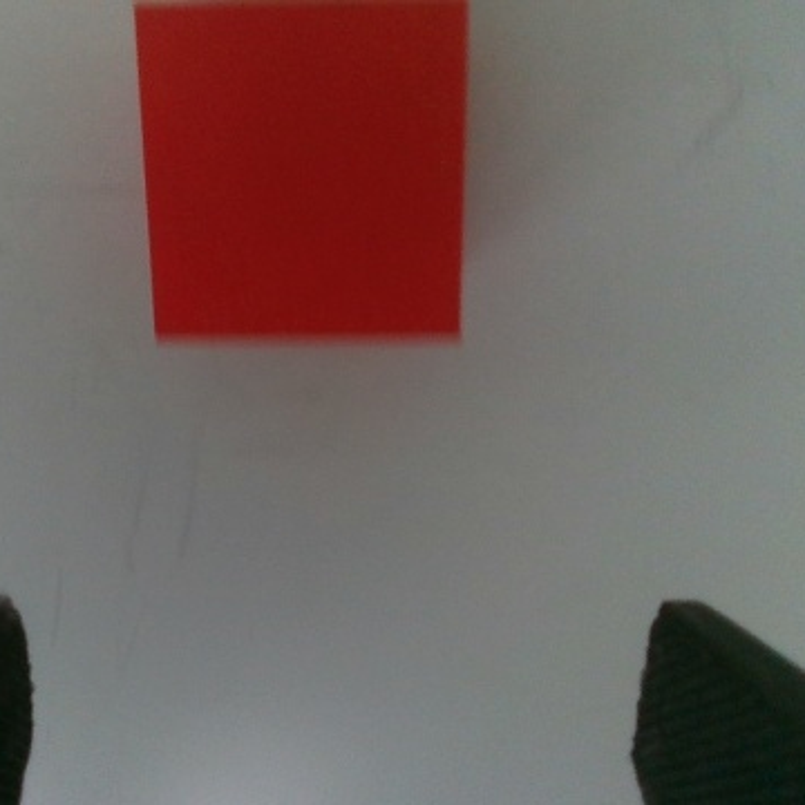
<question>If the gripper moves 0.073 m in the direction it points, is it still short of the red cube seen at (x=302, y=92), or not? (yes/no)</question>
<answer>No</answer>
